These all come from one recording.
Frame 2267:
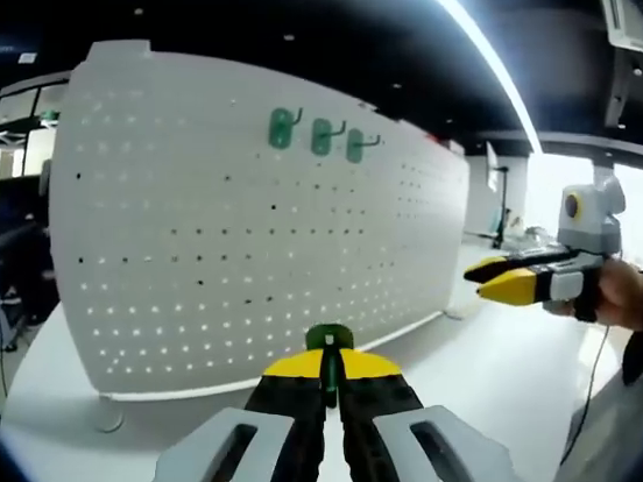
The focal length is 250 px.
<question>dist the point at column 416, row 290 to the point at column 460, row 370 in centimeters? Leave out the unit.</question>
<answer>18.0</answer>
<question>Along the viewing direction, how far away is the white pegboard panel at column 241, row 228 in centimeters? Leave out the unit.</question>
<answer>23.9</answer>
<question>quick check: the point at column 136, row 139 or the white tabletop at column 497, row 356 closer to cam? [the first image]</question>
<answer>point at column 136, row 139</answer>
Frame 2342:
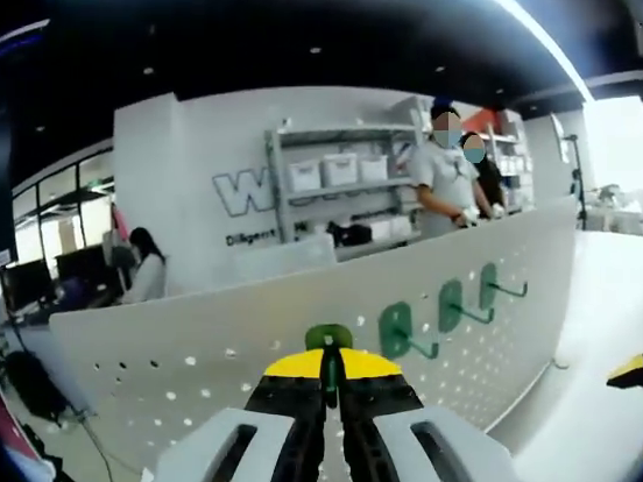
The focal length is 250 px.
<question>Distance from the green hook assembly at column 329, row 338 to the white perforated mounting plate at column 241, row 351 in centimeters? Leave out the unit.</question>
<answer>5.0</answer>
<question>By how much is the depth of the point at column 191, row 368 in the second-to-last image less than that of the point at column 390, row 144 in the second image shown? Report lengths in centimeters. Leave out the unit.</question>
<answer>239.7</answer>
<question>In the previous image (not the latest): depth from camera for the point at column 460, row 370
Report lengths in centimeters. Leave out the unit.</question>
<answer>31.6</answer>
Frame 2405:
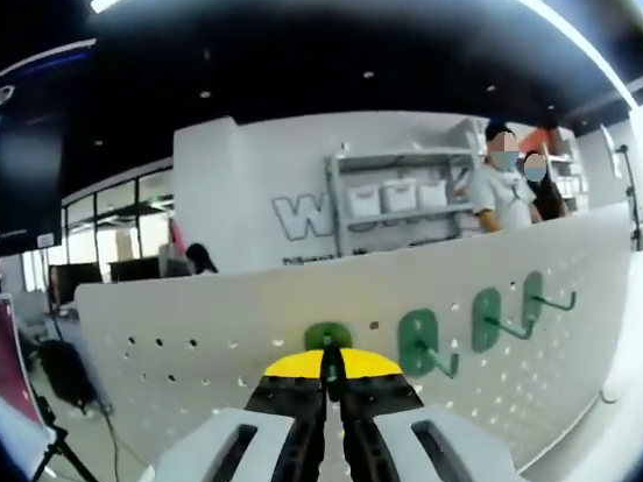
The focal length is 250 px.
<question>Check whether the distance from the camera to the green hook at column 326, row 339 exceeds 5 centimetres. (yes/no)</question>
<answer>yes</answer>
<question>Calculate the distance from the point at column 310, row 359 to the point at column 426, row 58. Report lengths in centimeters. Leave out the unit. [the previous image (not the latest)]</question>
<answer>315.9</answer>
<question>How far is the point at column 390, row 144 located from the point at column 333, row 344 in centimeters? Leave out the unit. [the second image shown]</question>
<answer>287.7</answer>
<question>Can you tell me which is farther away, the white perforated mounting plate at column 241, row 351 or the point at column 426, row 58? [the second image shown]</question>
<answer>point at column 426, row 58</answer>
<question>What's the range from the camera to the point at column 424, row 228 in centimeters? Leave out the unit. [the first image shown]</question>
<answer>42.1</answer>
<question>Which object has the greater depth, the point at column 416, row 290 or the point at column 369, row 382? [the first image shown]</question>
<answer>point at column 416, row 290</answer>
